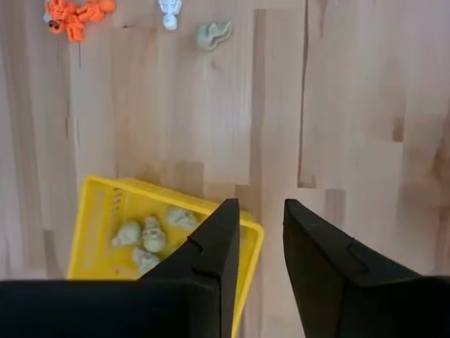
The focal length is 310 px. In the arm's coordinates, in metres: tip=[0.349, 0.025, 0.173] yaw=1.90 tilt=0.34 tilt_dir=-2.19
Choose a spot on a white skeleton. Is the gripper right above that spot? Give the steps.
White skeleton: pixel (170, 21)
Where the gripper would land: (287, 167)
Error right in the picture ~ -0.101 m
Error up in the picture ~ 0.126 m
Picture right, in the arm's axes = (cos(yaw), sin(yaw)) = (cos(1.90), sin(1.90)) = (-0.323, 0.946)
Picture up, in the arm's axes = (-sin(yaw), cos(yaw)) = (-0.946, -0.323)
Move = error right * picture right + error up * picture up = -0.101 * (-0.323, 0.946) + 0.126 * (-0.946, -0.323) = (-0.087, -0.136) m
Target = tip + move = (0.349, 0.025) + (-0.087, -0.136) = (0.262, -0.111) m
Length of the move = sqrt((-0.087)**2 + (-0.136)**2) = 0.161 m
Lined up (within 0.02 m)? 0.161 >= 0.02, so no
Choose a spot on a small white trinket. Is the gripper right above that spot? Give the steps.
Small white trinket: pixel (130, 231)
Where the gripper would land: (287, 167)
Error right in the picture ~ -0.146 m
Error up in the picture ~ -0.062 m
Picture right, in the arm's axes = (cos(yaw), sin(yaw)) = (cos(1.90), sin(1.90)) = (-0.323, 0.946)
Picture up, in the arm's axes = (-sin(yaw), cos(yaw)) = (-0.946, -0.323)
Move = error right * picture right + error up * picture up = -0.146 * (-0.323, 0.946) + (-0.062) * (-0.946, -0.323) = (0.106, -0.118) m
Target = tip + move = (0.349, 0.025) + (0.106, -0.118) = (0.455, -0.093) m
Length of the move = sqrt(0.106**2 + (-0.118)**2) = 0.159 m
Lined up (within 0.02 m)? 0.159 >= 0.02, so no
